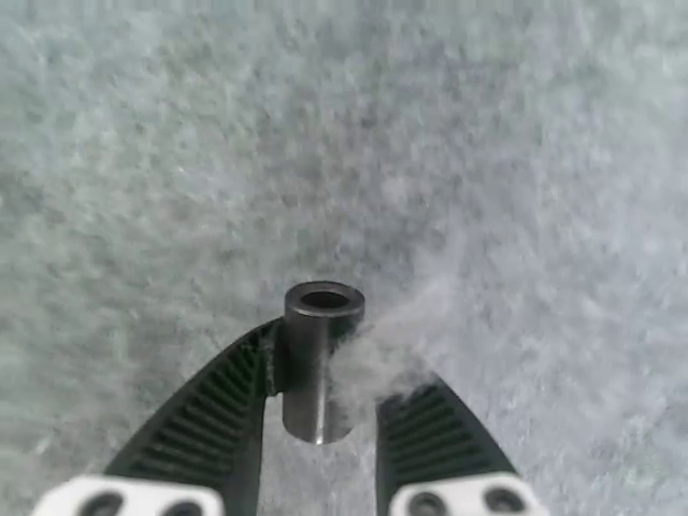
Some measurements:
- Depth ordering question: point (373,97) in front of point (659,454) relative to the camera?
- Yes.
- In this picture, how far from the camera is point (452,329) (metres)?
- 0.162 metres.
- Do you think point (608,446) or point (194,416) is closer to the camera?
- Point (194,416).
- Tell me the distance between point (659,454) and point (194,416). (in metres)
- 0.175 metres.
